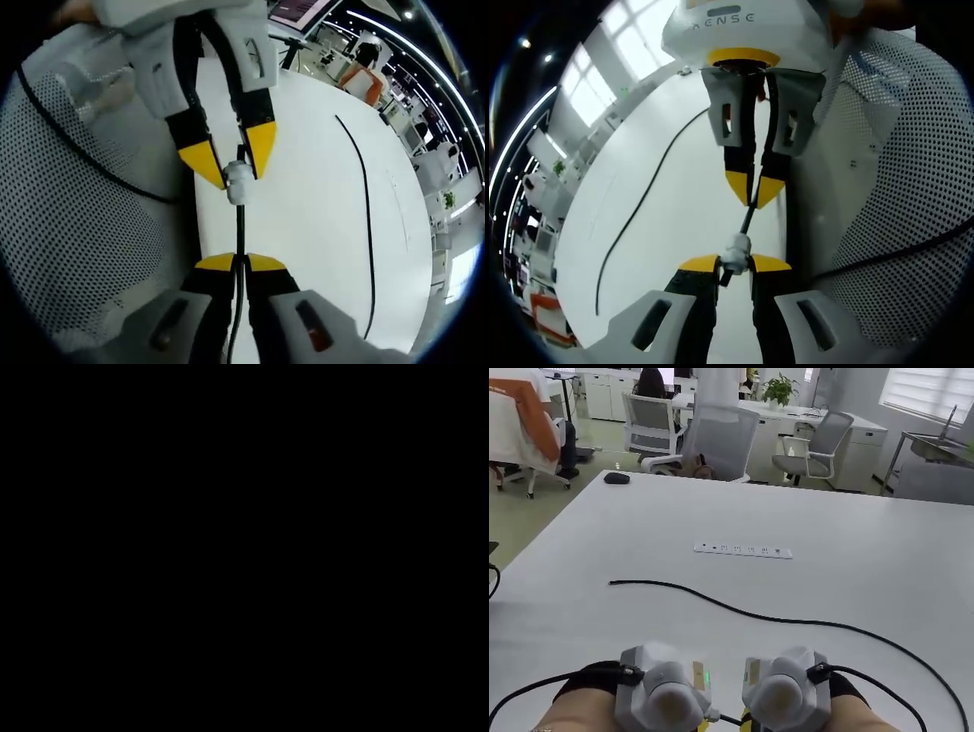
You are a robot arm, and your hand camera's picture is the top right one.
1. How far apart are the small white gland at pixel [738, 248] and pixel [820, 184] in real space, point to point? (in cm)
16.5 centimeters
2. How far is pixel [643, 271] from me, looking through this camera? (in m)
0.226 meters
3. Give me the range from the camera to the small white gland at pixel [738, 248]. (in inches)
4.5 inches
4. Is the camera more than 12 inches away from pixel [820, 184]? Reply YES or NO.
NO
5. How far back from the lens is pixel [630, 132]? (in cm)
69.6 centimeters
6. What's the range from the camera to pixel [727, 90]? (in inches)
3.9 inches
